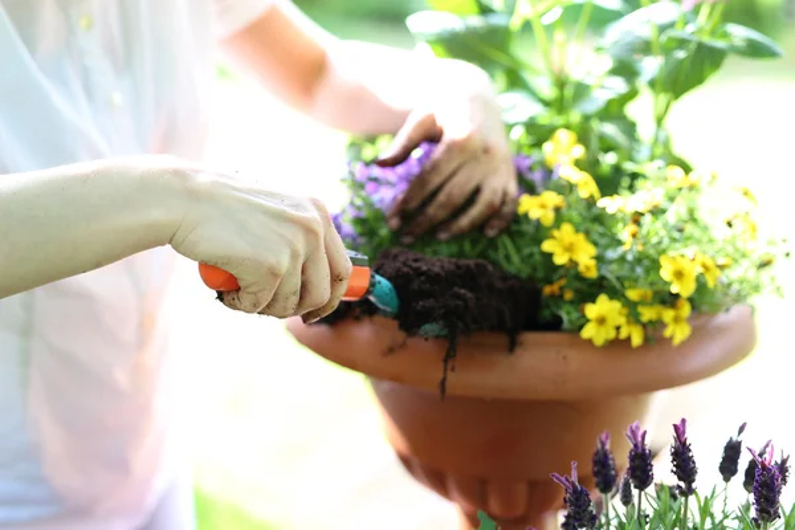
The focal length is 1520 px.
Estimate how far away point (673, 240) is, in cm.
130.8
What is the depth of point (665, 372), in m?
1.239
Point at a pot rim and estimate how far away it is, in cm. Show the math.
Pixel: (534, 357)
Edges: (292, 333), (745, 357)
Span in pixels = sqrt((745 - 292)**2 + (357 - 333)**2) = 454 px
Real span ~ 37.0 cm
Depth = focal length * real span / span in pixels = 1520 * 37.0 / 454 = 123.9 cm
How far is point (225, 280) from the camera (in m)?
0.995
